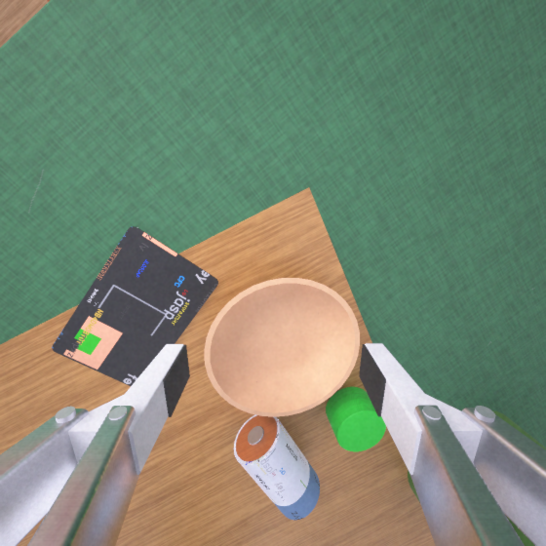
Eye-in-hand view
the battery located at (277,466) depth = 15.1 centimetres.
the spot at pixel (433,238) distance from viewpoint = 16.1 centimetres.
the spot at pixel (178,241) depth = 13.9 centimetres.
distance between the spot at pixel (178,241) and the card located at (135,308) = 4.6 centimetres.
deeper of the cylinder located at (354,419) and the spot at pixel (166,134) = The cylinder located at (354,419).
